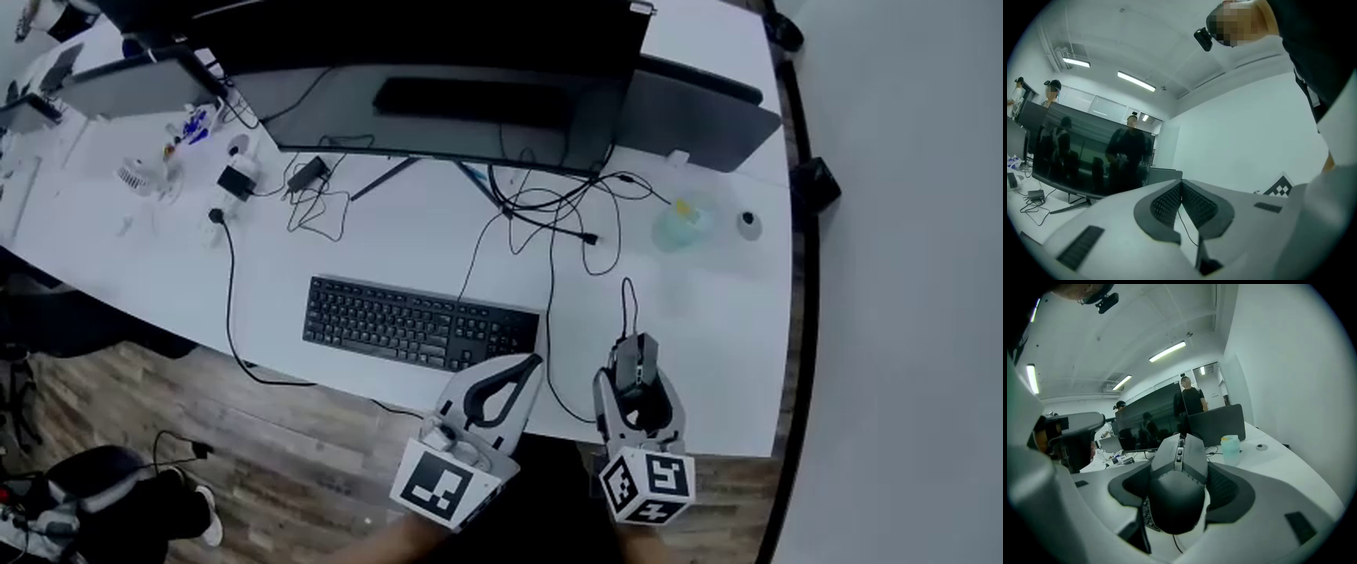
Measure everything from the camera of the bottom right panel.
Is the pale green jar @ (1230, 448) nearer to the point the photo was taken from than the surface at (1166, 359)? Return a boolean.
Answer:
true
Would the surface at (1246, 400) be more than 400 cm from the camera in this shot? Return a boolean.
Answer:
false
